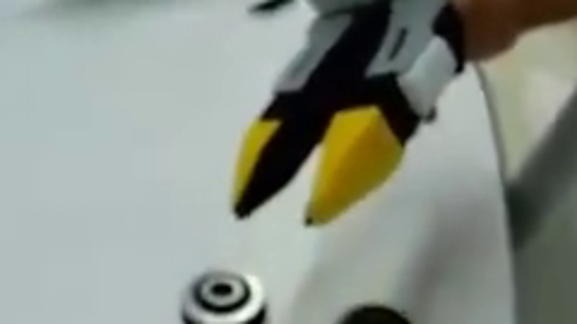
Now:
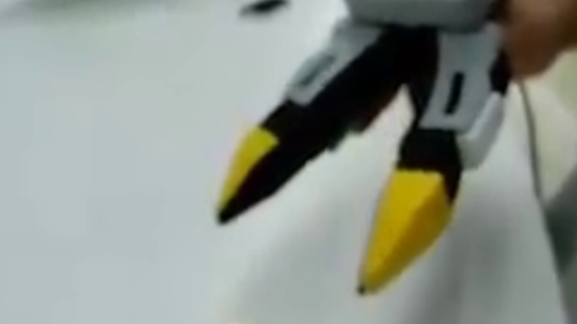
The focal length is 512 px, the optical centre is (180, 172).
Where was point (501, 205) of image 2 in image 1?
[466, 179]
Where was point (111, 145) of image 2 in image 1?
[124, 130]
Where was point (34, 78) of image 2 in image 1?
[58, 73]
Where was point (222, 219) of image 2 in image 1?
moved
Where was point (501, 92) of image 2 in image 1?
moved
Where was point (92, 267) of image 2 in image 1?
[103, 227]
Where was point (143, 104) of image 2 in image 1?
[153, 95]
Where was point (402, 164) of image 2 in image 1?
moved
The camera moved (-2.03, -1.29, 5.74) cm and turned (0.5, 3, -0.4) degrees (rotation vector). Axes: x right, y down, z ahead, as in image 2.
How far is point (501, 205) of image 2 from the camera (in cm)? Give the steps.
Match in image 1: (466, 179)
Lens distortion: too large to triangulate
Depth: about 30.0 cm
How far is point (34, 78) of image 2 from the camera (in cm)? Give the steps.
Match in image 1: (58, 73)
Lens distortion: too large to triangulate
Depth: about 52.9 cm
